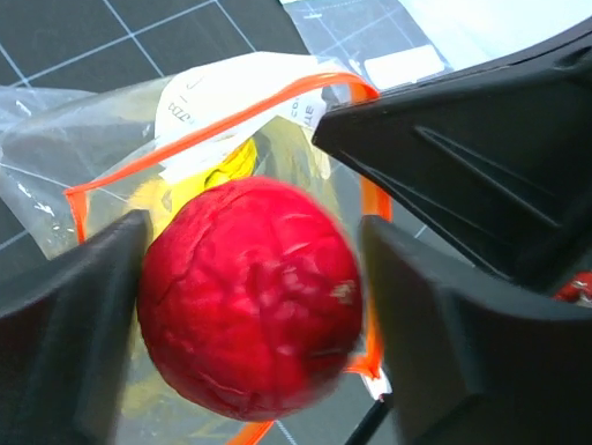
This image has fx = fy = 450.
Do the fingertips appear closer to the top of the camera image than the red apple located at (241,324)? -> Yes.
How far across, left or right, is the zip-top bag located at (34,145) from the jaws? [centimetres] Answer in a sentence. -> For the fingers to line up with the zip-top bag located at (34,145), the hand should shift 17.2 centimetres left.
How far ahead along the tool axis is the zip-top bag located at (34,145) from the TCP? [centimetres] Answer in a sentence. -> Measured along the approach axis, the fingertips are short of the zip-top bag located at (34,145) by 15.4 centimetres.
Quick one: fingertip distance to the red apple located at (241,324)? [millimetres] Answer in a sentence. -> The red apple located at (241,324) sits 48 millimetres from the gripper's fingertips.
